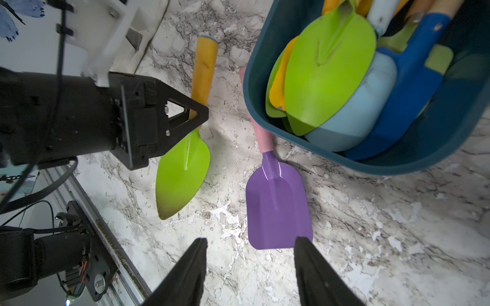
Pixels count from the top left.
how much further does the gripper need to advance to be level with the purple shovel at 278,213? 8.5 centimetres
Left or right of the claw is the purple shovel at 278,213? right
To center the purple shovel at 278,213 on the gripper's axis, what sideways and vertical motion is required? right: 3.6 centimetres; down: 5.8 centimetres
